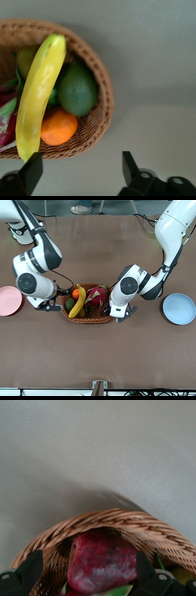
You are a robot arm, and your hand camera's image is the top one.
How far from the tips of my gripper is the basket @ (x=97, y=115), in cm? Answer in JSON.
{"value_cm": 11.8}
